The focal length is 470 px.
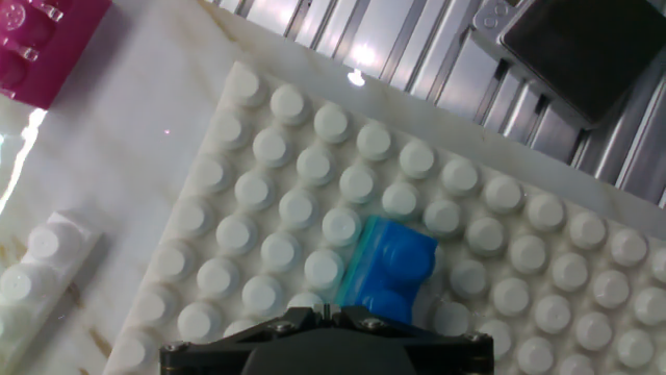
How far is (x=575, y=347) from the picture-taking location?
328 mm

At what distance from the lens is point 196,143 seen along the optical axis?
349 mm

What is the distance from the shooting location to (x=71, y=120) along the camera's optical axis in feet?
1.129

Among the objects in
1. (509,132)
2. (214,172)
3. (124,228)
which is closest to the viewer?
(214,172)

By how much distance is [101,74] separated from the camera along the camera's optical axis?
0.346 meters

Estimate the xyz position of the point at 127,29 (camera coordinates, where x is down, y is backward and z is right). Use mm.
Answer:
(-113, -348, -154)

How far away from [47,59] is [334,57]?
0.198 meters

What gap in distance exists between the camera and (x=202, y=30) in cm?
35.1

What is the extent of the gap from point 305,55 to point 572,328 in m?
0.273

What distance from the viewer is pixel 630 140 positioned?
375 millimetres

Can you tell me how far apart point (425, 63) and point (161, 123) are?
0.670 ft

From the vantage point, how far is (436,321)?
322mm

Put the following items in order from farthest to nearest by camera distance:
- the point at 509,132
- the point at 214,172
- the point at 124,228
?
1. the point at 509,132
2. the point at 124,228
3. the point at 214,172

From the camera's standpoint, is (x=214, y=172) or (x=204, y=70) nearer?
(x=214, y=172)

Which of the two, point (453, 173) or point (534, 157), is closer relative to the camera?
point (453, 173)

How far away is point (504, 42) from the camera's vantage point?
13.88 inches

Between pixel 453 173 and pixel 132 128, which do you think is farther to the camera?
pixel 132 128

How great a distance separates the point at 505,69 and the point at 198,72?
0.236 meters

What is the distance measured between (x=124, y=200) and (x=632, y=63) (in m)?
0.394

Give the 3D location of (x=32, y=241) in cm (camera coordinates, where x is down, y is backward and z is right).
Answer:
(3.7, -30.7, -19.7)

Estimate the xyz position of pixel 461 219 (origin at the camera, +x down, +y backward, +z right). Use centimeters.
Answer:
(2.5, -32.6, 8.7)

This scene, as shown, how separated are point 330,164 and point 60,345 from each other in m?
0.236

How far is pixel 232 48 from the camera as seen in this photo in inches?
13.87
